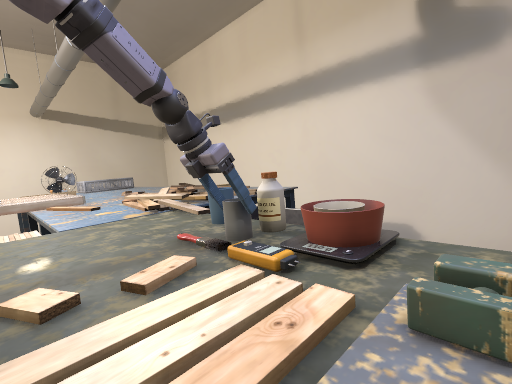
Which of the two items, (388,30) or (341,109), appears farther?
(341,109)

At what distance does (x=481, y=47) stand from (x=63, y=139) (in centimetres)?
518.1

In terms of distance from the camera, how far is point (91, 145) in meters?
4.50

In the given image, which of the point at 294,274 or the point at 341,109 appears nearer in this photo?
the point at 294,274

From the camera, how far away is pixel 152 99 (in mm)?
502

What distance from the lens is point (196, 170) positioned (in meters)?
0.57

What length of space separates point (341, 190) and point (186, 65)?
11.096 feet

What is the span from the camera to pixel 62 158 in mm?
4224

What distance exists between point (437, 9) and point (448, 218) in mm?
1600

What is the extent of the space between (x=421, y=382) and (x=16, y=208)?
2150 millimetres

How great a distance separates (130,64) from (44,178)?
471.4 centimetres

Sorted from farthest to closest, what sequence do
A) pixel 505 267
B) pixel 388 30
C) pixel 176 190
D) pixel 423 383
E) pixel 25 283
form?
pixel 388 30 → pixel 176 190 → pixel 25 283 → pixel 505 267 → pixel 423 383

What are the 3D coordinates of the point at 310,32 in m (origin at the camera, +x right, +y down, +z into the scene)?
(0.567, -1.658, 2.788)

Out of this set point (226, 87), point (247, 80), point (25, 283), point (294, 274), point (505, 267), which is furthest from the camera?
point (226, 87)

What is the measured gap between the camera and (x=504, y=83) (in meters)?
1.82

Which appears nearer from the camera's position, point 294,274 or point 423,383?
point 423,383

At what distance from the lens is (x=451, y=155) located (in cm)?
207.3

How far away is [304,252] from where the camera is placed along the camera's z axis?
1.584 ft

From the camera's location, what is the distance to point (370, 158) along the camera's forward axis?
251.5cm

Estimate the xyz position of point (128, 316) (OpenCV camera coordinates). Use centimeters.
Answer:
(-14.6, 14.2, 30.7)

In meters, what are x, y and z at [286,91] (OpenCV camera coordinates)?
(0.352, -1.161, 3.098)

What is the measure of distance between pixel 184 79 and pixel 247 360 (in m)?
4.95

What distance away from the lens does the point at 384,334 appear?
237mm
